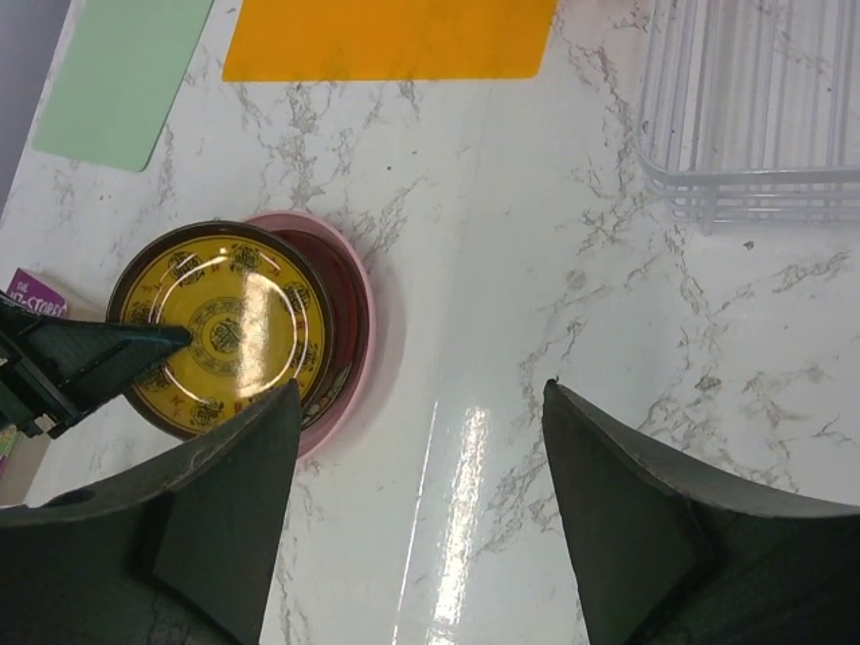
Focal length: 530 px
Is the pixel column number of the yellow-gold plate at column 225, row 281 lower than that of the image's centre column?
A) no
B) yes

B

If the yellow-gold plate at column 225, row 281 were slid straight up to the top edge of the photo, would it still be in the right half?
A) no
B) yes

A

